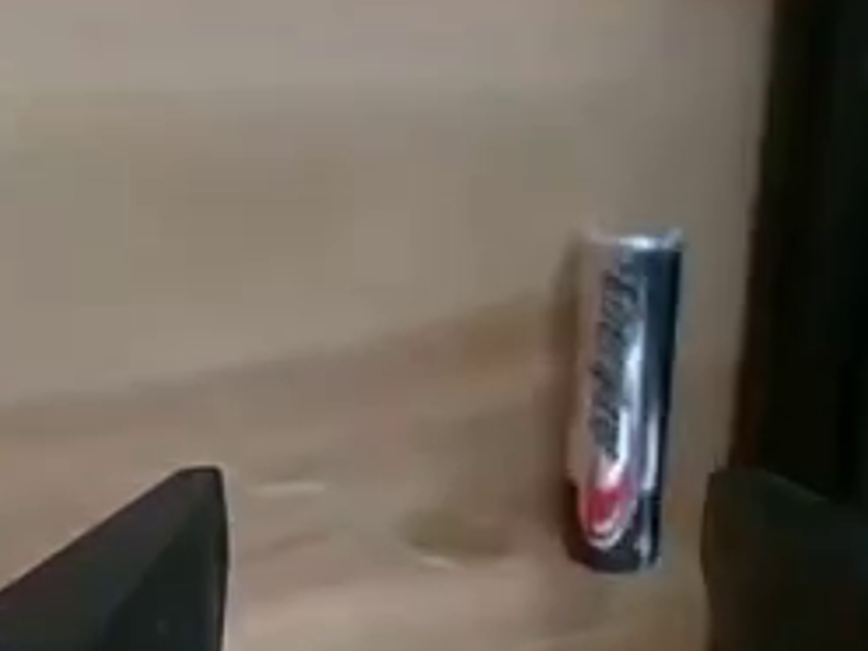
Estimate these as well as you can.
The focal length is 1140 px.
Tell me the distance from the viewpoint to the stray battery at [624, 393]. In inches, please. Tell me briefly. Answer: About 6.5 inches.
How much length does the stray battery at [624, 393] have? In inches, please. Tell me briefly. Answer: Maybe 2.0 inches.
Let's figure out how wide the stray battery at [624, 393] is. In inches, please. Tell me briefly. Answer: That'd be about 0.6 inches.
